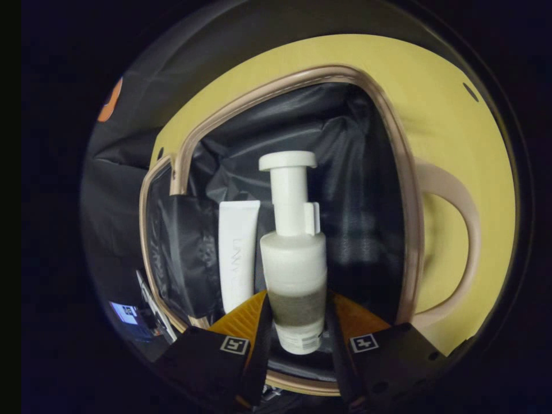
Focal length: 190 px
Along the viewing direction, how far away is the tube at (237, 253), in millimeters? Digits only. 208
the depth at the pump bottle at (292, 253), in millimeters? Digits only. 91
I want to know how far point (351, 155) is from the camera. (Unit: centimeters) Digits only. 15.6
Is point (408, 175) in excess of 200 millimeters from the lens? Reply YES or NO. NO.
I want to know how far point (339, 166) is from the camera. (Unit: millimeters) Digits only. 163
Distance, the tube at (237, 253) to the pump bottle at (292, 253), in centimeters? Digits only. 13.3
